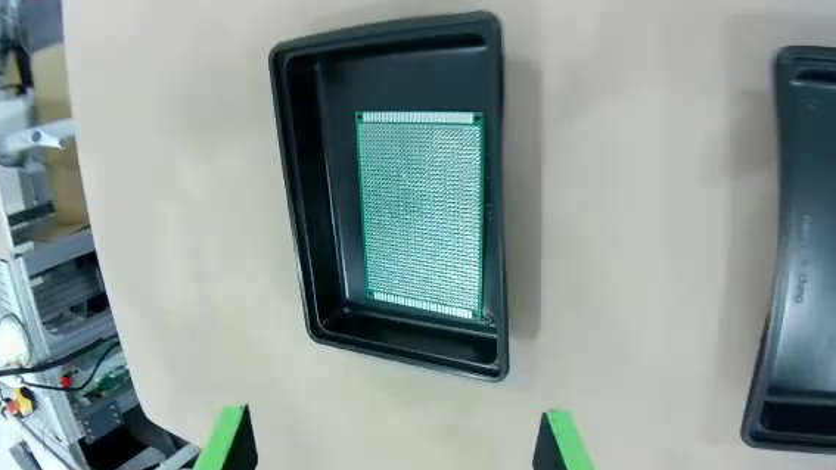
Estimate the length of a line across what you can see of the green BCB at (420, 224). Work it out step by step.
Real span ≈ 11.8 cm
Endpoints: (420, 112), (420, 308)
Span in the image = 308 - 112 = 196 px
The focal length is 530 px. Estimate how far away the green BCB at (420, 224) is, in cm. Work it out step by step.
Distance from the camera = focal length × real span / span in the image = 530 × 11.8 / 196 = 31.9 cm
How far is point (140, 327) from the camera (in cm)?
52.5
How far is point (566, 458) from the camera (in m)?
0.109
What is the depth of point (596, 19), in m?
0.218
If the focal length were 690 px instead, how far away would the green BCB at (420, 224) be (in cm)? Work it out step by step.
Distance from the camera = focal length × real span / span in the image = 690 × 11.8 / 196 = 41.5 cm
